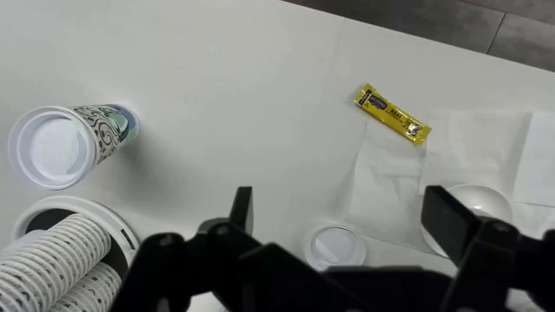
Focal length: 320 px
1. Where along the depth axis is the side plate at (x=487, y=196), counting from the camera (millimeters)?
Looks like 427 mm.
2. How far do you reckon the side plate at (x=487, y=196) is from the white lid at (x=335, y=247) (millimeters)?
approx 222 mm
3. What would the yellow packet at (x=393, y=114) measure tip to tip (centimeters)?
My estimate is 10.9 cm.
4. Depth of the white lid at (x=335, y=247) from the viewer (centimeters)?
49.8 cm from the camera.
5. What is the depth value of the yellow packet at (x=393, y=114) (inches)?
Looks like 16.3 in.
